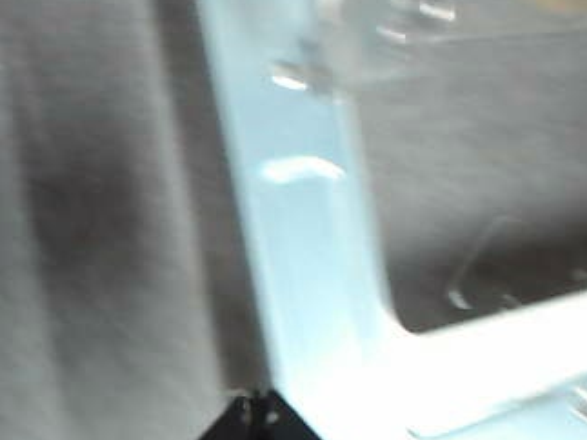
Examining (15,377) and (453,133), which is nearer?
(15,377)

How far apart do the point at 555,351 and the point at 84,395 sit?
4.65 inches

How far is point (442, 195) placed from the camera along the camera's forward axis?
10.09 inches

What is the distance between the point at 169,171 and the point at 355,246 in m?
0.059

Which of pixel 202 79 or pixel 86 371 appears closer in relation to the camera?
pixel 86 371

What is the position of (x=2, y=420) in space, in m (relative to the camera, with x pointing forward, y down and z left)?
(0.193, 0.048, 0.069)

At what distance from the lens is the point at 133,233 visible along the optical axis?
21.2 cm

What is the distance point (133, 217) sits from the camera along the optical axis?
0.696ft

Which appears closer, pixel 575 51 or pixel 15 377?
pixel 15 377

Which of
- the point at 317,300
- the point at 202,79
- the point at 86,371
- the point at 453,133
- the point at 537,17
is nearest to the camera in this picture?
the point at 317,300

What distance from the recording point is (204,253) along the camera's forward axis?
22.0cm

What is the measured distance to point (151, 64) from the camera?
21.9cm

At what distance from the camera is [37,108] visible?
0.204m

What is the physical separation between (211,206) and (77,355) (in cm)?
5.3

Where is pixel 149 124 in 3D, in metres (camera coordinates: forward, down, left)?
(0.217, -0.025, 0.038)

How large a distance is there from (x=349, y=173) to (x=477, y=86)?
0.318ft

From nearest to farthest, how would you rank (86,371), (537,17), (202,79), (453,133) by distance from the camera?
(86,371) → (202,79) → (453,133) → (537,17)

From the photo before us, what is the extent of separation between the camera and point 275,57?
0.182 meters

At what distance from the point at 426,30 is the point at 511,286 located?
0.085 m

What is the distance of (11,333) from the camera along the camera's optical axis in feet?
0.642

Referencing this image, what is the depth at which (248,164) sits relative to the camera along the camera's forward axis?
176 millimetres

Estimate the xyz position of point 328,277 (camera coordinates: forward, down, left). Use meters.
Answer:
(0.182, 0.013, -0.008)

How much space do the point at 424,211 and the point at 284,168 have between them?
0.085m
